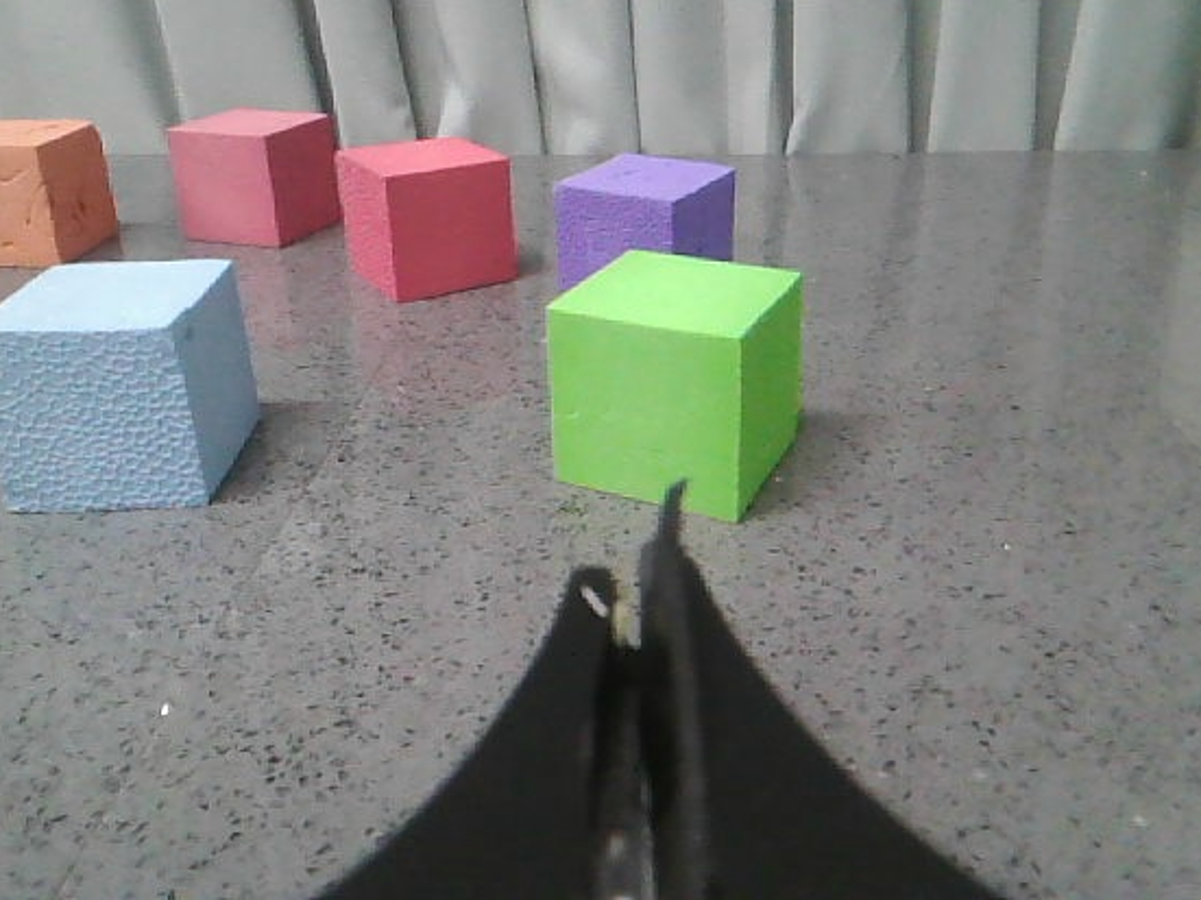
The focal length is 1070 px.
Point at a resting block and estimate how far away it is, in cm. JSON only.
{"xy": [112, 367], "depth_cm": 31.3}
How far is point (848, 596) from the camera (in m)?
0.282
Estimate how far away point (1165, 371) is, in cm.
41.0
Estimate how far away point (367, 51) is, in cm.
74.4
